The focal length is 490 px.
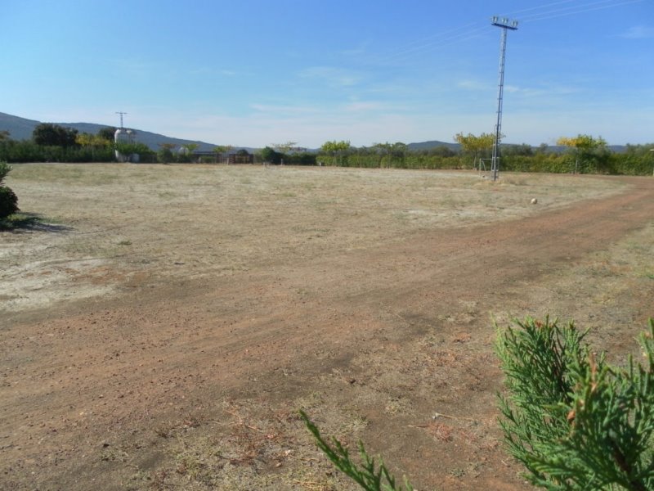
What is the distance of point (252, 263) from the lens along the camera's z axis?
872 cm

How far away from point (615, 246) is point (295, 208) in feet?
32.6

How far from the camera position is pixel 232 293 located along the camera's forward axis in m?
6.95

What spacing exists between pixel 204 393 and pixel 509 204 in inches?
670

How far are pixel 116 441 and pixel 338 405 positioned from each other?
1.67 meters

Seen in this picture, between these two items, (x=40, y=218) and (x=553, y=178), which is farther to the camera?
(x=553, y=178)

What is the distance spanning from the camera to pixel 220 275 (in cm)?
789

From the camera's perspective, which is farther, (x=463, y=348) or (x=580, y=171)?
(x=580, y=171)

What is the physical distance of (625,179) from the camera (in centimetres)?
3612

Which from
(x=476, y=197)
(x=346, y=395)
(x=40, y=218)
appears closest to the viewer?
(x=346, y=395)

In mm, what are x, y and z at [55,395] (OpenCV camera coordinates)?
(-2252, 1243, 4051)

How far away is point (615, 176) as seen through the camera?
4084 cm

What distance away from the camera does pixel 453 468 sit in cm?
324

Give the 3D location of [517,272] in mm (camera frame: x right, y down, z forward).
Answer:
(3285, 471, 8414)

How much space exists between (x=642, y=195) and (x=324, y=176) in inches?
866

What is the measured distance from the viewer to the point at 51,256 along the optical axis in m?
8.98

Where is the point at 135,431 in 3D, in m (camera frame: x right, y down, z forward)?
(-1.39, 1.35, 3.54)

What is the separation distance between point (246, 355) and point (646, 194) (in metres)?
25.7

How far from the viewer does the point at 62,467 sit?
10.3ft

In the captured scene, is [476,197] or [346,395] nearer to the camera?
[346,395]

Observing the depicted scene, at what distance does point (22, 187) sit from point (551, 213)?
75.1ft

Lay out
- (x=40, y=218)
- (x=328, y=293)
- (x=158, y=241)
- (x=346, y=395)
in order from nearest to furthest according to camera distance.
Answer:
(x=346, y=395)
(x=328, y=293)
(x=158, y=241)
(x=40, y=218)

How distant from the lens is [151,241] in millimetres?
10570
